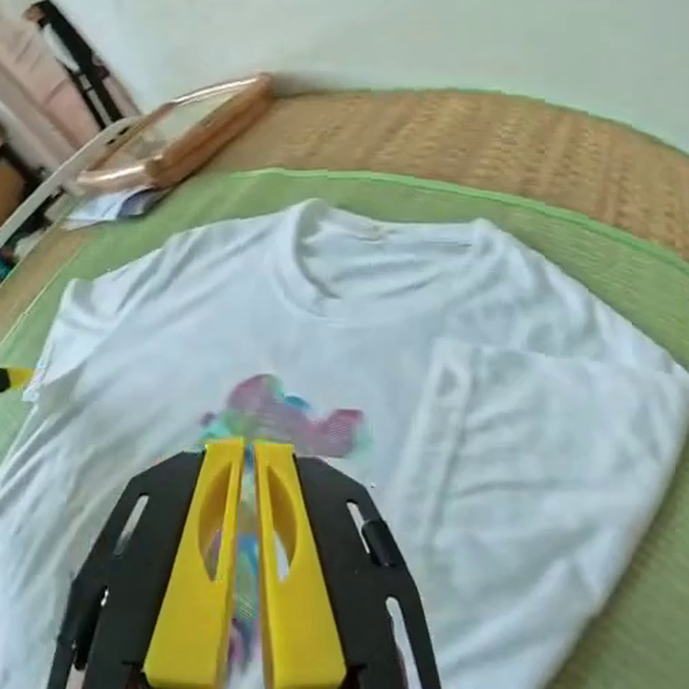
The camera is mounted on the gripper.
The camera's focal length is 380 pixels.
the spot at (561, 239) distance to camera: 33.4 cm.
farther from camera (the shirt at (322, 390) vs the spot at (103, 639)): The shirt at (322, 390).
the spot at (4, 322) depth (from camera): 55.0 cm.
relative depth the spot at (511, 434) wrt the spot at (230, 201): -27.1 cm.
